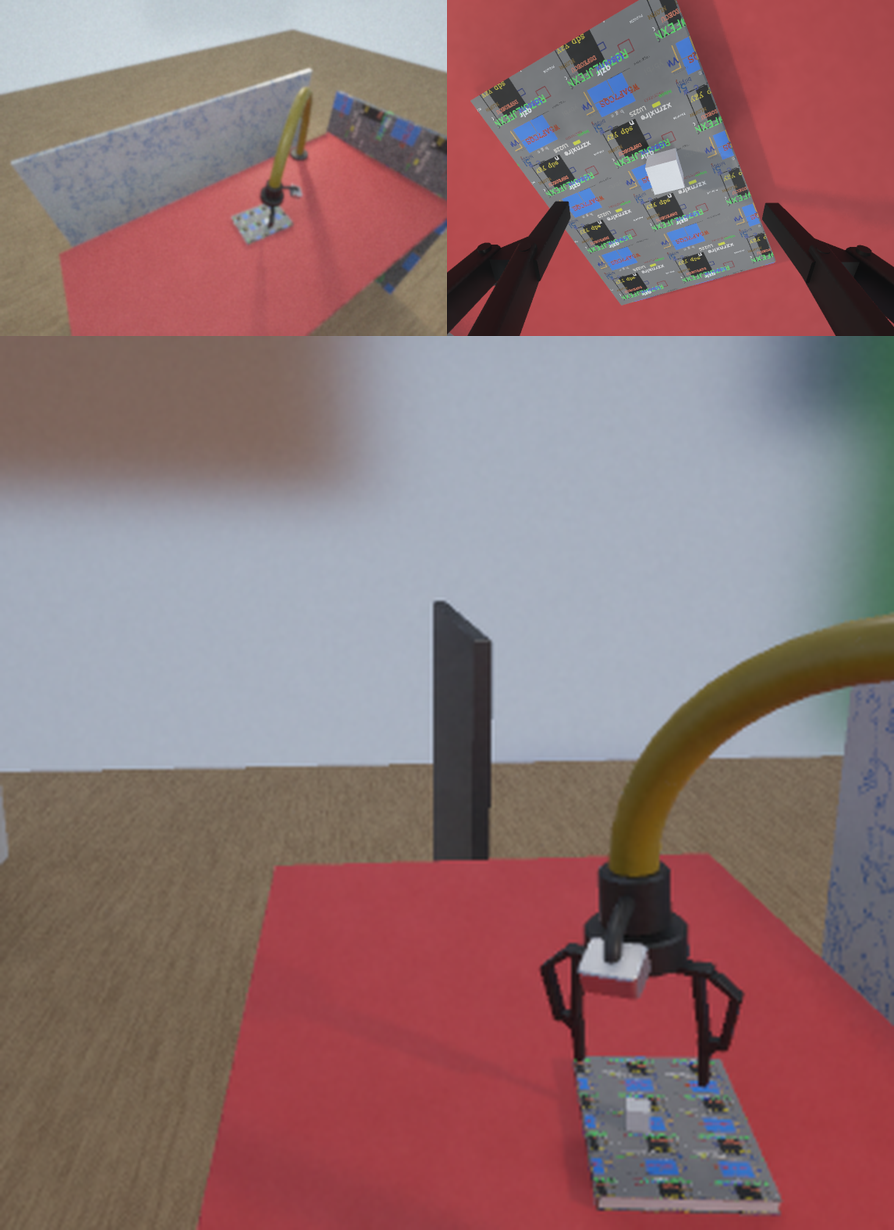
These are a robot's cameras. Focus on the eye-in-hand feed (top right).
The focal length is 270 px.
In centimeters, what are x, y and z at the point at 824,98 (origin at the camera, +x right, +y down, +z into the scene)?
(9.5, -4.3, 17.9)

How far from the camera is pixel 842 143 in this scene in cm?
19.1

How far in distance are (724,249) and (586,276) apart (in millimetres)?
130

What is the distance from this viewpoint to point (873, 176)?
0.663 ft

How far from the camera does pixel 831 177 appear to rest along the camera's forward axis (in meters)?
0.202

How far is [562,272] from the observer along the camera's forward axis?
0.797 feet

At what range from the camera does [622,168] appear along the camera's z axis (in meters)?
0.184

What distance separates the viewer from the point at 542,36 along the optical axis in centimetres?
16.0

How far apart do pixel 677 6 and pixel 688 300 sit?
0.240 m

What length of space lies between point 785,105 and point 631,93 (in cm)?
9.8

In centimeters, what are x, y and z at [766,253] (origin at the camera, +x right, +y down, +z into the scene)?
(7.3, 6.6, 21.5)

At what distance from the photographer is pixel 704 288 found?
0.250m

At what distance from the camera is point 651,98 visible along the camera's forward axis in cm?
16.4

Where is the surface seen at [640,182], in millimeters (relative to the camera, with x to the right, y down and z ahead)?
(-22, 10, 188)

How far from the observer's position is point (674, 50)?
153mm
